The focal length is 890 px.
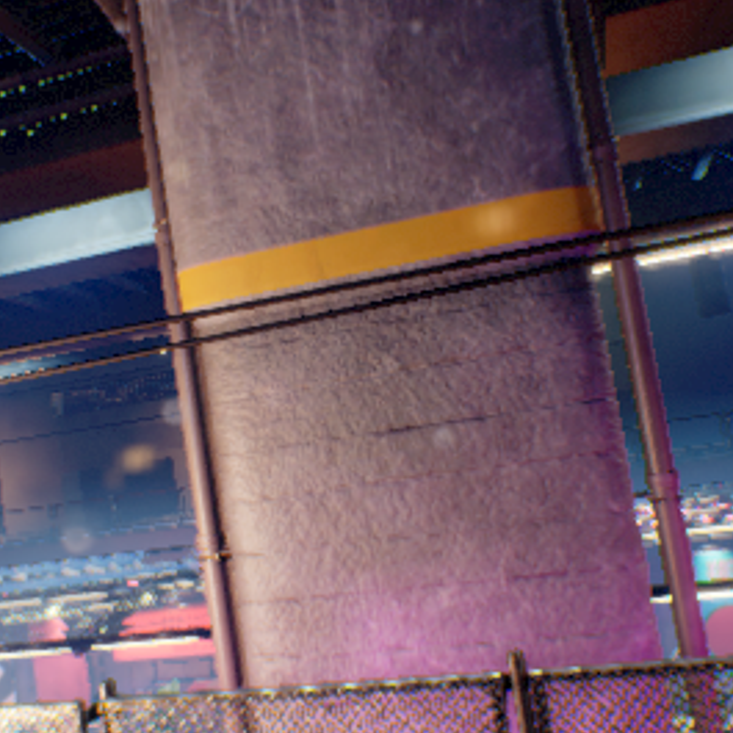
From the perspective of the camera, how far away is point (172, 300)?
743 centimetres

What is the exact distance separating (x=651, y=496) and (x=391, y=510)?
6.60 feet

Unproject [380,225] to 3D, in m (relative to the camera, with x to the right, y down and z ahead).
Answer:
(0.07, -1.06, 6.63)

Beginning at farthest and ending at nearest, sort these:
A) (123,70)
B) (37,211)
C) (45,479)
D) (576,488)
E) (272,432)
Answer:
(45,479)
(37,211)
(123,70)
(272,432)
(576,488)

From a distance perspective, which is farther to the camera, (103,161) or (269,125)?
(103,161)

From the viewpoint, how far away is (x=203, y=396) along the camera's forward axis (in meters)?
7.46

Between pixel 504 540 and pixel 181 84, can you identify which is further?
pixel 181 84

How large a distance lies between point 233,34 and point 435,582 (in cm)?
449

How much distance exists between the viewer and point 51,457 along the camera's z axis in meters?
53.5

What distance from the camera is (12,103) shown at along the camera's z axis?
39.4 ft

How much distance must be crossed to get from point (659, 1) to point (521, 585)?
7274mm

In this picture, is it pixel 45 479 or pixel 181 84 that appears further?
pixel 45 479

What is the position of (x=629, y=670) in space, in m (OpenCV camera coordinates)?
(1.31, 1.54, 4.65)

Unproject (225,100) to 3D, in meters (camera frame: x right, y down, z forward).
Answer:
(-1.14, -2.10, 6.90)

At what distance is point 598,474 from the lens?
637 cm

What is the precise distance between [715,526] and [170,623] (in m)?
19.1

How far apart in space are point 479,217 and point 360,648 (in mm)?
3297

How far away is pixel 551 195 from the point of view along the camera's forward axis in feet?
21.1

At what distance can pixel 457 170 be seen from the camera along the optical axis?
6.52 metres

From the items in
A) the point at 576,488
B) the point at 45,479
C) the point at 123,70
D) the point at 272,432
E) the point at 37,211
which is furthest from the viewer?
the point at 45,479

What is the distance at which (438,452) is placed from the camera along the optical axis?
6556mm

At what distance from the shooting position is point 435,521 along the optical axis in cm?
655

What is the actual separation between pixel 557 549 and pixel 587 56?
152 inches
